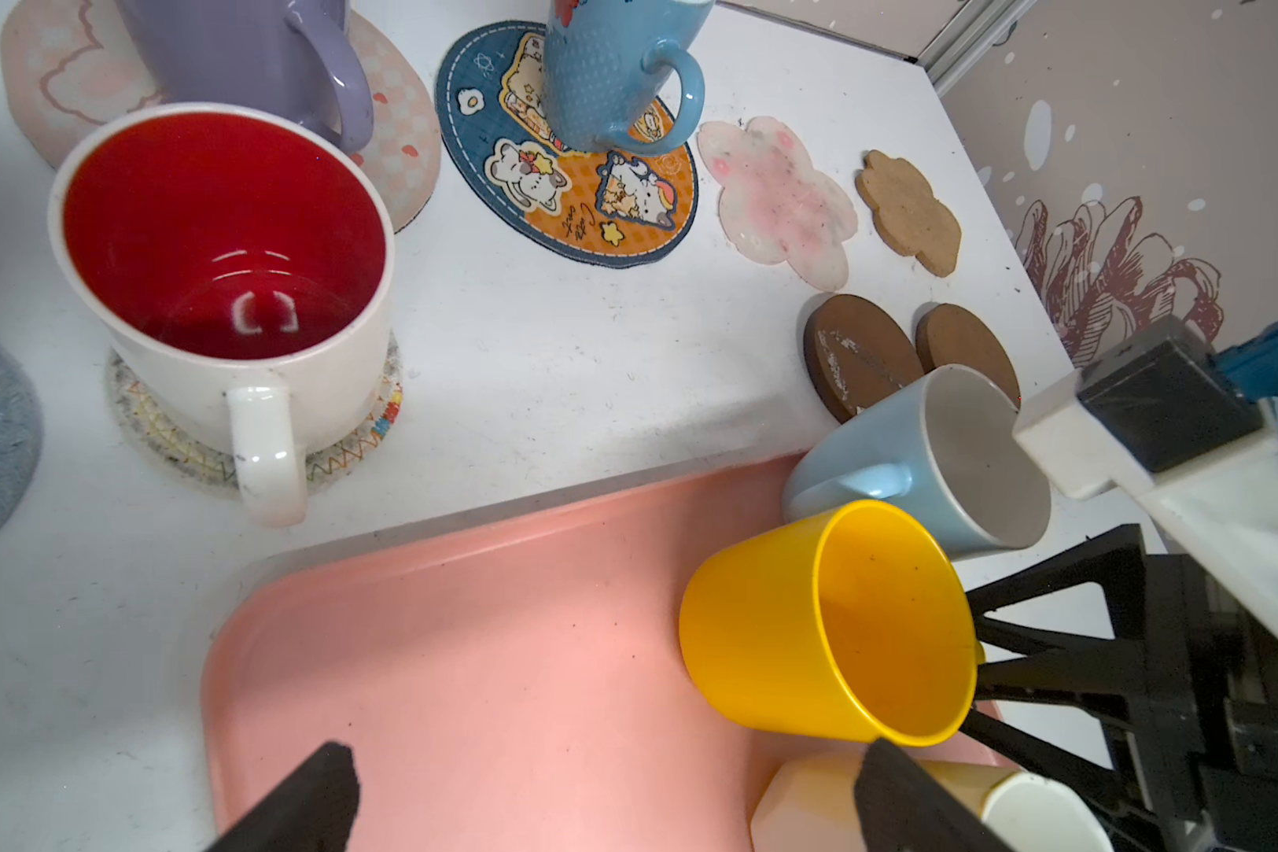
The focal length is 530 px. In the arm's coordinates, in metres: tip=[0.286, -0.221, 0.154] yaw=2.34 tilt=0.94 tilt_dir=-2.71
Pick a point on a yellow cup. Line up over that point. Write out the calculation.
Yellow cup: at (787, 634)
Where the gripper would land: (459, 729)
Offset right in the picture ≈ 0.104 m
Offset up in the picture ≈ 0.031 m
Picture right, in the arm's axes = (cos(yaw), sin(yaw)) = (cos(2.34), sin(2.34)) = (-0.696, 0.718)
Picture up, in the arm's axes = (-sin(yaw), cos(yaw)) = (-0.718, -0.696)
Move = offset right × picture right + offset up × picture up = 0.104 × (-0.696, 0.718) + 0.031 × (-0.718, -0.696) = (-0.095, 0.053) m
Target = tip + move = (0.286, -0.221) + (-0.095, 0.053) = (0.191, -0.168) m
Length of the move = √((-0.095)² + 0.053²) = 0.109 m
Lined up before the move (within 0.02 m)? 0.109 ≥ 0.02, so no
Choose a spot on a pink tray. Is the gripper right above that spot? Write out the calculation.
Pink tray: at (561, 788)
Where the gripper would land: (459, 729)
Offset right in the picture ≈ 0.043 m
Offset up in the picture ≈ -0.021 m
Picture right, in the arm's axes = (cos(yaw), sin(yaw)) = (cos(2.34), sin(2.34)) = (-0.696, 0.718)
Picture up, in the arm's axes = (-sin(yaw), cos(yaw)) = (-0.718, -0.696)
Move = offset right × picture right + offset up × picture up = 0.043 × (-0.696, 0.718) + (-0.021) × (-0.718, -0.696) = (-0.015, 0.045) m
Target = tip + move = (0.286, -0.221) + (-0.015, 0.045) = (0.271, -0.176) m
Length of the move = √((-0.015)² + 0.045²) = 0.047 m
Lined up (within 0.02 m)? 0.047 ≥ 0.02, so no
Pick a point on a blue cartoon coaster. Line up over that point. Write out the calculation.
Blue cartoon coaster: at (609, 208)
Where the gripper would land: (459, 729)
Offset right in the picture ≈ 0.063 m
Offset up in the picture ≈ 0.280 m
Picture right, in the arm's axes = (cos(yaw), sin(yaw)) = (cos(2.34), sin(2.34)) = (-0.696, 0.718)
Picture up, in the arm's axes = (-sin(yaw), cos(yaw)) = (-0.718, -0.696)
Move = offset right × picture right + offset up × picture up = 0.063 × (-0.696, 0.718) + 0.280 × (-0.718, -0.696) = (-0.245, -0.150) m
Target = tip + move = (0.286, -0.221) + (-0.245, -0.150) = (0.041, -0.371) m
Length of the move = √((-0.245)² + (-0.150)²) = 0.287 m
Lined up before the move (within 0.02 m)? 0.287 ≥ 0.02, so no
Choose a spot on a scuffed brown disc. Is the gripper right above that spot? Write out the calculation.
Scuffed brown disc: at (860, 355)
Where the gripper would land: (459, 729)
Offset right in the picture ≈ 0.257 m
Offset up in the picture ≈ 0.223 m
Picture right, in the arm's axes = (cos(yaw), sin(yaw)) = (cos(2.34), sin(2.34)) = (-0.696, 0.718)
Picture up, in the arm's axes = (-sin(yaw), cos(yaw)) = (-0.718, -0.696)
Move = offset right × picture right + offset up × picture up = 0.257 × (-0.696, 0.718) + 0.223 × (-0.718, -0.696) = (-0.339, 0.029) m
Target = tip + move = (0.286, -0.221) + (-0.339, 0.029) = (-0.053, -0.192) m
Length of the move = √((-0.339)² + 0.029²) = 0.340 m
Lined up (within 0.02 m)? 0.340 ≥ 0.02, so no
